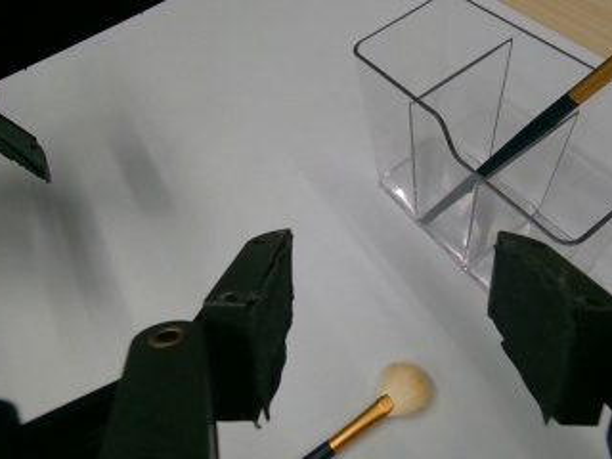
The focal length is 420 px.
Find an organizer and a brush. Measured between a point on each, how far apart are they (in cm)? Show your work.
Organizer: at (463, 75), depth ≈ 18.1 cm
Brush: at (404, 398), depth ≈ 19.6 cm
Gap across the image ≈ 14.9 cm
Depth gap = 19.6 - 18.1 = 1.5 cm
Distance = √(gap across the image² + depth gap²) = √(14.9² + 1.5²) = 15.0 cm
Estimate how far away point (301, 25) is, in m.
0.38
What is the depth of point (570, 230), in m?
0.23
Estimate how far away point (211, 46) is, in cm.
38.8
